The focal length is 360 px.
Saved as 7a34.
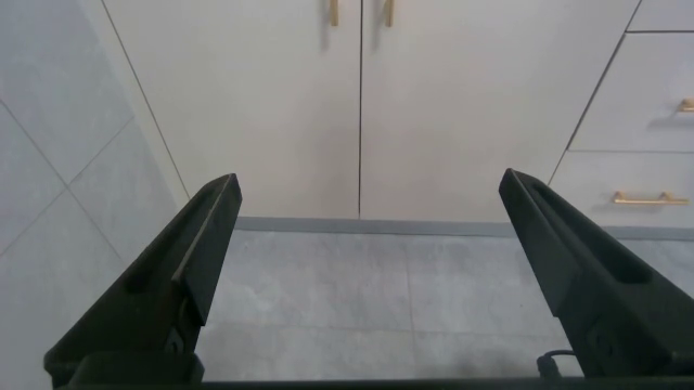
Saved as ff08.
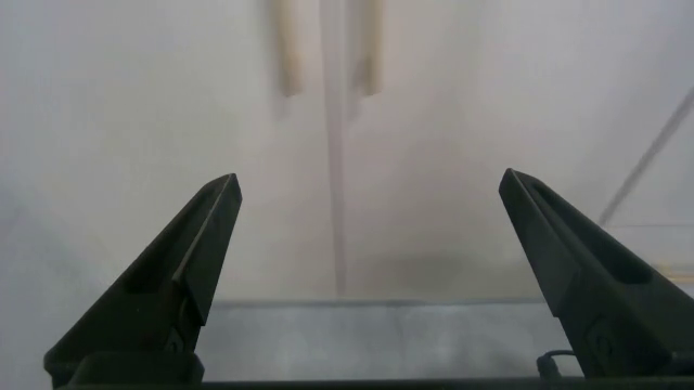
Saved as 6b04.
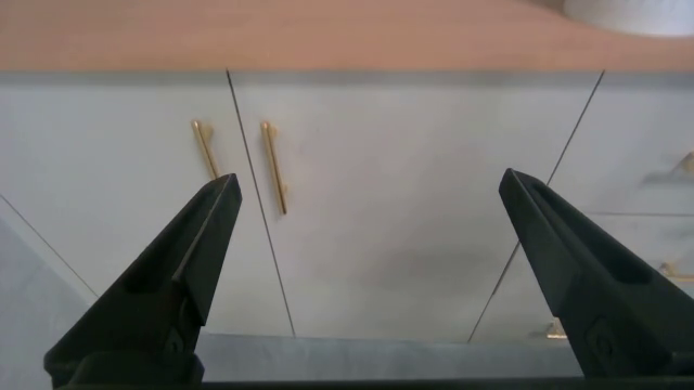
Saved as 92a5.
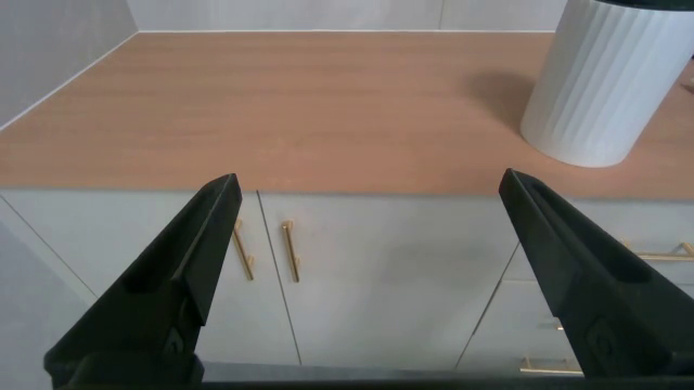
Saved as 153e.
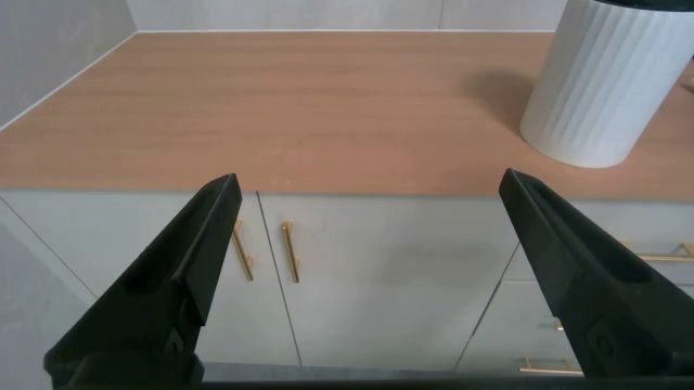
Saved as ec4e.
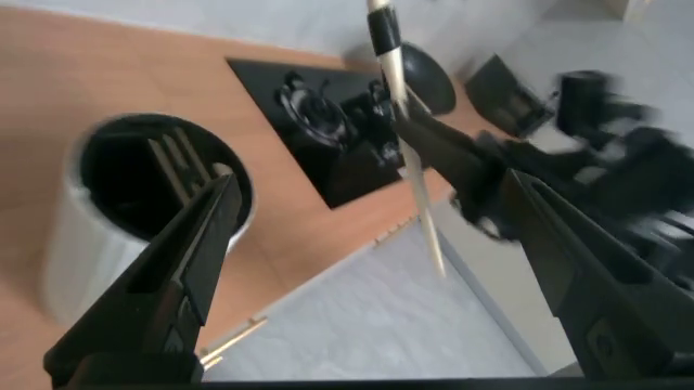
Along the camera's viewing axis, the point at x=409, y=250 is 2169 mm out.
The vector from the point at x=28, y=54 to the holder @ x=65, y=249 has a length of 396 mm.
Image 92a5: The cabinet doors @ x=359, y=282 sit 641 mm from the camera.
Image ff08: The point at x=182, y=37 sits 322 mm from the camera.
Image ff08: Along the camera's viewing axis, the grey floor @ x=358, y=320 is 785 mm out.
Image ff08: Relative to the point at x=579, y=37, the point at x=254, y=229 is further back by 178 mm.
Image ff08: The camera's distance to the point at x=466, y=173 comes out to 452 mm.
